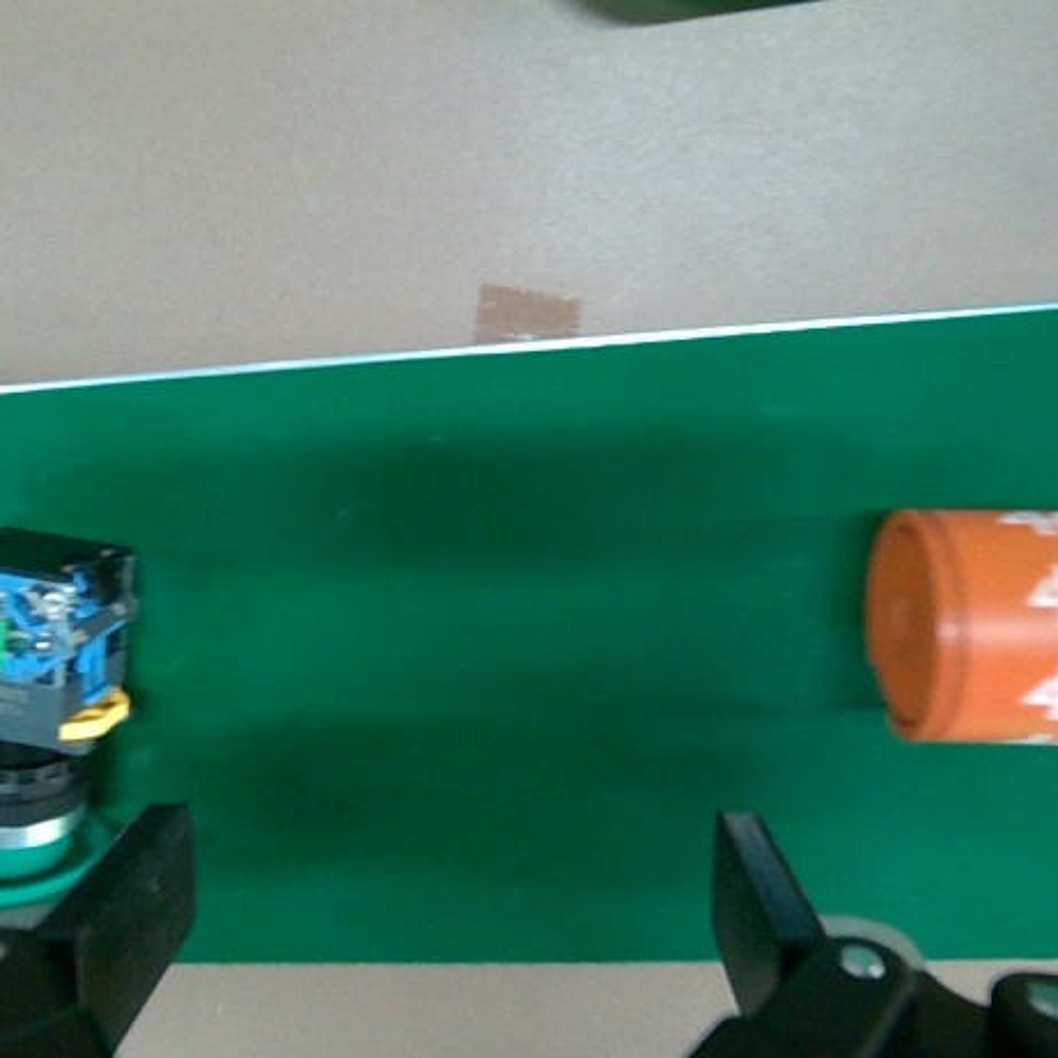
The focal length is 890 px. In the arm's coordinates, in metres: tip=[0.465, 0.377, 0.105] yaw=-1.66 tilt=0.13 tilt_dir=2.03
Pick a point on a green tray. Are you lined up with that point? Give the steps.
Green tray: at (496, 616)
Spot straight below the gripper: (491, 734)
Gap right in the image: about 0.002 m
Gap up in the image: about 0.028 m
Image right, in the arm's axes = (cos(yaw), sin(yaw)) = (cos(-1.66), sin(-1.66)) = (-0.089, -0.996)
Image up, in the arm's axes = (-sin(yaw), cos(yaw)) = (0.996, -0.089)
Move = gap right * image right + gap up * image up = 0.002 * (-0.089, -0.996) + 0.028 * (0.996, -0.089) = (0.028, -0.004) m
New position = tip + move = (0.465, 0.377) + (0.028, -0.004) = (0.493, 0.373) m
Distance to move = sqrt(0.028^2 + (-0.004)^2) = 0.028 m
Lined up (within 0.02 m)? 0.028 >= 0.02, so no
